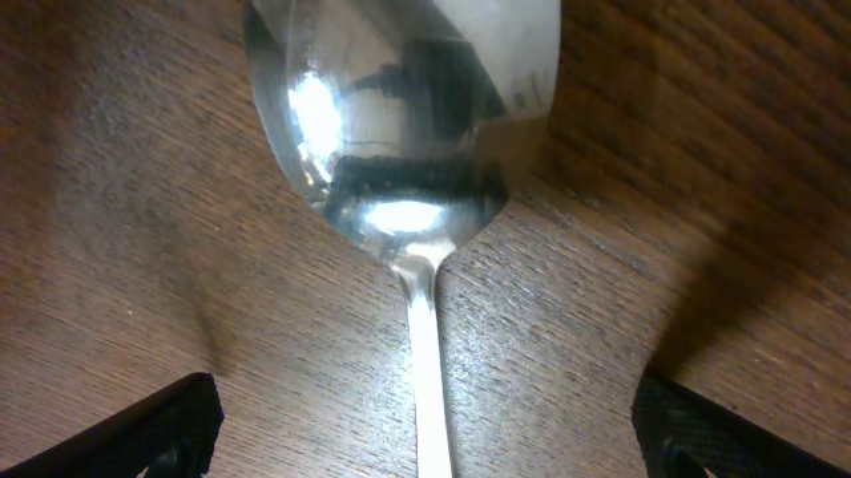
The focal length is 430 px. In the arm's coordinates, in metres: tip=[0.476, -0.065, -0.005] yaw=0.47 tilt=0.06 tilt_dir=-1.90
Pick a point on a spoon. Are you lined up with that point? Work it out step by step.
Spoon: at (403, 84)
Where the gripper would land: (421, 383)
Error right in the picture ≈ -0.001 m
Error up in the picture ≈ 0.066 m
Picture right, in the arm's axes = (cos(yaw), sin(yaw)) = (cos(0.47), sin(0.47)) = (0.892, 0.453)
Picture up, in the arm's axes = (-sin(yaw), cos(yaw)) = (-0.453, 0.892)
Move = error right * picture right + error up * picture up = -0.001 * (0.892, 0.453) + 0.066 * (-0.453, 0.892) = (-0.031, 0.058) m
Target = tip + move = (0.476, -0.065) + (-0.031, 0.058) = (0.445, -0.007) m
Length of the move = sqrt((-0.031)^2 + 0.058^2) = 0.066 m
Lined up (within 0.02 m)? 0.066 >= 0.02, so no
